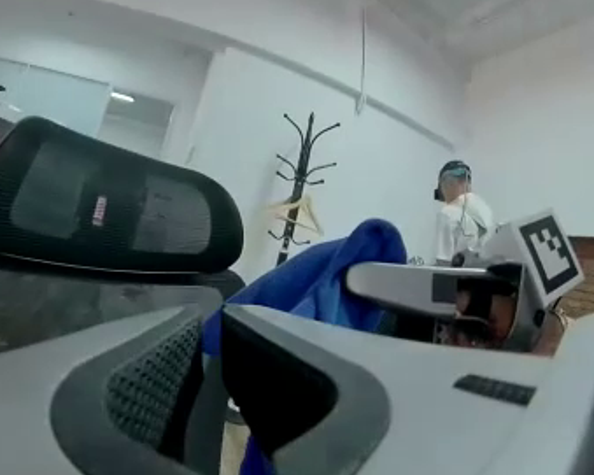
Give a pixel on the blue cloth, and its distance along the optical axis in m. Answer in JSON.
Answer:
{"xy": [326, 270], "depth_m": 0.190}

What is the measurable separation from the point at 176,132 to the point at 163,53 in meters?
1.13

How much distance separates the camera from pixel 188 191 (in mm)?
361

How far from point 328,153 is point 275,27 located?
0.94 metres

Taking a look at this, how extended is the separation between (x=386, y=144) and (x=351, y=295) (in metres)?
2.10

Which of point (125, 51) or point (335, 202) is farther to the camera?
point (125, 51)

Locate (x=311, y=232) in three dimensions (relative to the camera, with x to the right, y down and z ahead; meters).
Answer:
(0.081, -0.029, 1.570)

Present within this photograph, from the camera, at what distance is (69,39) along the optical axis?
74.97 inches

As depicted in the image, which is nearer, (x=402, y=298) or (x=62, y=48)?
(x=402, y=298)

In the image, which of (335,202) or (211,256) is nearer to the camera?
(211,256)

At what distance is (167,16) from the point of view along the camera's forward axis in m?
1.10

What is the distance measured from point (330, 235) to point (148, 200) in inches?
63.31

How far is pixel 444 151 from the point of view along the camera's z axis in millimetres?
2411

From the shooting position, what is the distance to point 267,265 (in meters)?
1.67

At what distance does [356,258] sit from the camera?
200mm

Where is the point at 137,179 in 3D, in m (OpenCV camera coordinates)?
(-0.209, -0.072, 0.302)

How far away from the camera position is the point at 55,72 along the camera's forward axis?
6.490 ft

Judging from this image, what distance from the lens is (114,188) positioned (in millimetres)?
271
